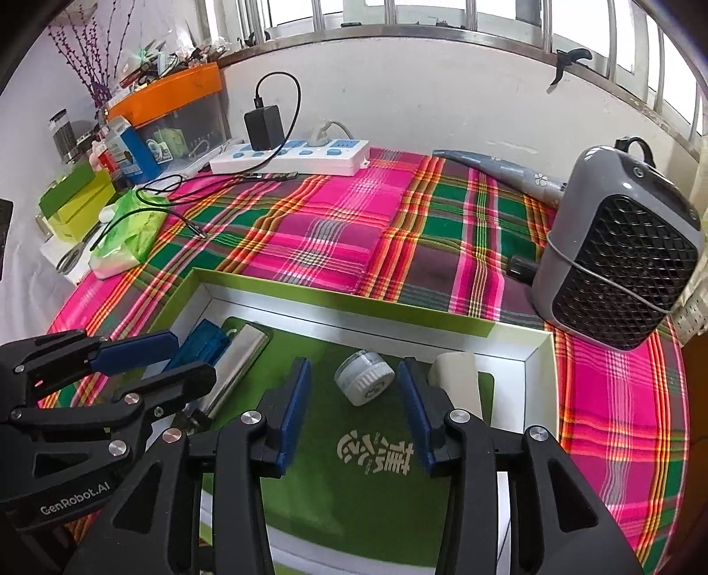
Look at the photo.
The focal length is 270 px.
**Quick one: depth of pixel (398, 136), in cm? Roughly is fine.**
Approximately 45 centimetres.

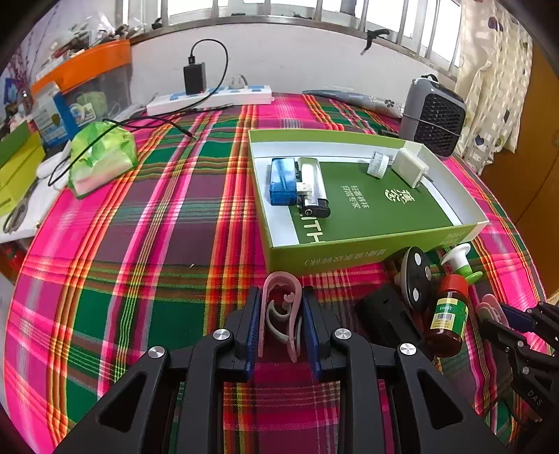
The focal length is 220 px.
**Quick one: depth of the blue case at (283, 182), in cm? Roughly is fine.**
Approximately 17 centimetres.

